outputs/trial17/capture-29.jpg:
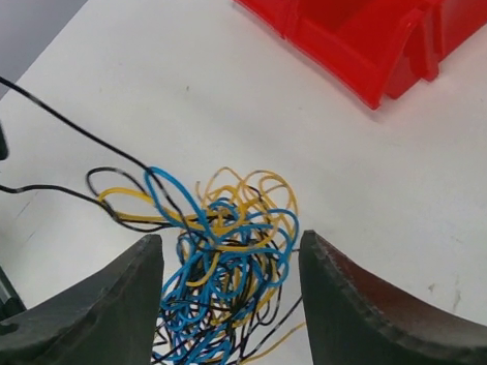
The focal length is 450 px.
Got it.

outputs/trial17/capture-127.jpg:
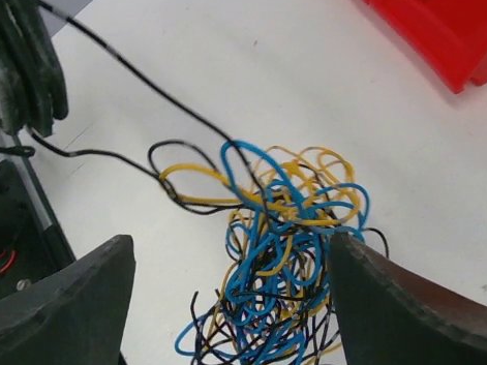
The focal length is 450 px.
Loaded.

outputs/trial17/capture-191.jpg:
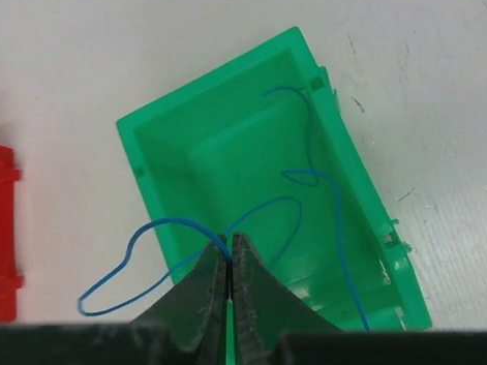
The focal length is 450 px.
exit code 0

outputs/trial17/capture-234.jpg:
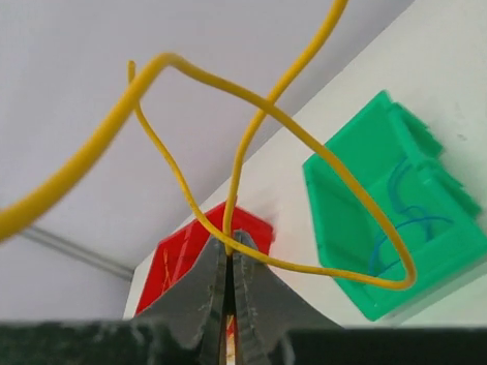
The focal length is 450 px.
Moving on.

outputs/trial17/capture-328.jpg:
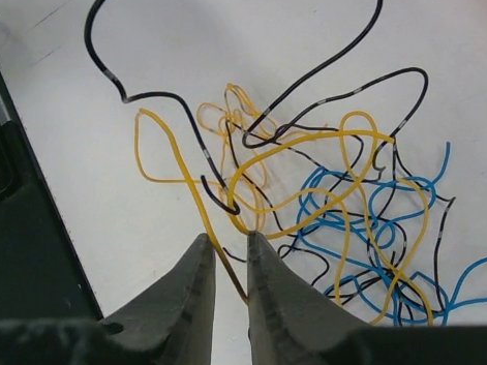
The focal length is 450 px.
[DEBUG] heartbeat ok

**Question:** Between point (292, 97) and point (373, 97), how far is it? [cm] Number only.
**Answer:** 5.3

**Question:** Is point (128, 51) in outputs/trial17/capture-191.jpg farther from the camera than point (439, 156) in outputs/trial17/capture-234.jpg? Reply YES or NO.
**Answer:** NO

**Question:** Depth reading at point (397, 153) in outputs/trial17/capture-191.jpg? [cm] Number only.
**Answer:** 29.8

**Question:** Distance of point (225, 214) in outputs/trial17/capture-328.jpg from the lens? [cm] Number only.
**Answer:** 29.0

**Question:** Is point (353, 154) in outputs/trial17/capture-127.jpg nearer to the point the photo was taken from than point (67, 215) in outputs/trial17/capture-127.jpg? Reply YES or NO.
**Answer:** YES

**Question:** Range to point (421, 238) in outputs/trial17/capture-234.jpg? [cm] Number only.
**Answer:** 41.2

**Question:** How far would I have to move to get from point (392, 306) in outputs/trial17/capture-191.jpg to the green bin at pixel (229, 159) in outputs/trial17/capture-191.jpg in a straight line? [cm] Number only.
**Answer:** 14.8

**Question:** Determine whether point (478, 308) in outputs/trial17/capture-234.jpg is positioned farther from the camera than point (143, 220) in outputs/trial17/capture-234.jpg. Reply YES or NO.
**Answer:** NO

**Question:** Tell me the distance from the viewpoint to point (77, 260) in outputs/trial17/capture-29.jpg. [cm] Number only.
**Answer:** 42.7

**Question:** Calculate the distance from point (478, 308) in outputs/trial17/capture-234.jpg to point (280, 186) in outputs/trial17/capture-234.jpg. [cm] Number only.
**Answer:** 38.1

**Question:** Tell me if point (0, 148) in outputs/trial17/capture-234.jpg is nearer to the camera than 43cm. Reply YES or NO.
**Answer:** NO

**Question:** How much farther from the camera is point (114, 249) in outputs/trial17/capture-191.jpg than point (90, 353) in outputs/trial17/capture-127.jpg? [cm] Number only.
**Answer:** 24.3

